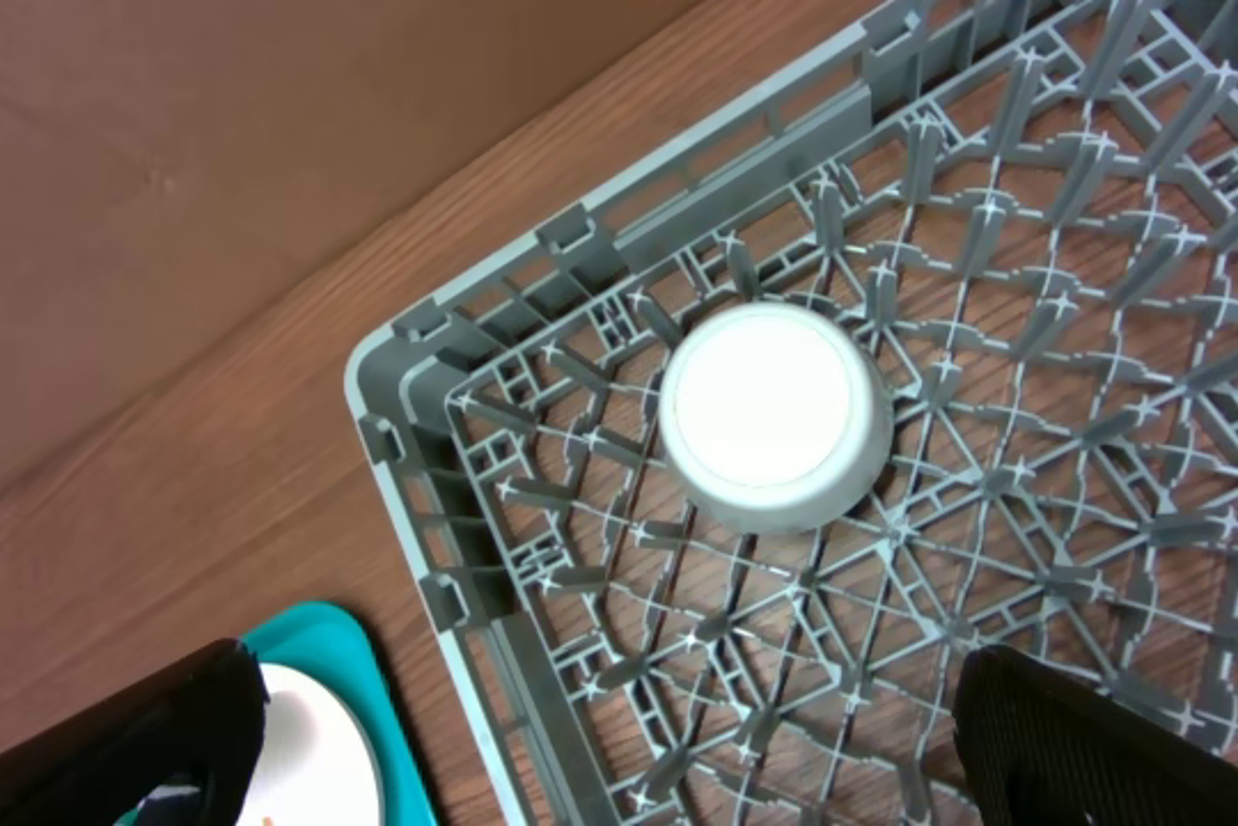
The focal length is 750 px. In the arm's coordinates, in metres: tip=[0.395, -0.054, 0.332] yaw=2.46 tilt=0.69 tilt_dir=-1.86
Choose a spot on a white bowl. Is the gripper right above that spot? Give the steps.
White bowl: pixel (776, 400)
Spot straight below the gripper: (791, 590)
Offset right in the picture ≈ 0.003 m
Offset up in the picture ≈ 0.087 m
Picture right, in the arm's axes = (cos(yaw), sin(yaw)) = (cos(2.46), sin(2.46)) = (-0.777, 0.630)
Picture up, in the arm's axes = (-sin(yaw), cos(yaw)) = (-0.630, -0.777)
Move = offset right * picture right + offset up * picture up = 0.003 * (-0.777, 0.630) + 0.087 * (-0.630, -0.777) = (-0.057, -0.066) m
New position = tip + move = (0.395, -0.054) + (-0.057, -0.066) = (0.338, -0.120) m
Distance to move = sqrt((-0.057)^2 + (-0.066)^2) = 0.087 m
Lined up (within 0.02 m)? 0.087 >= 0.02, so no
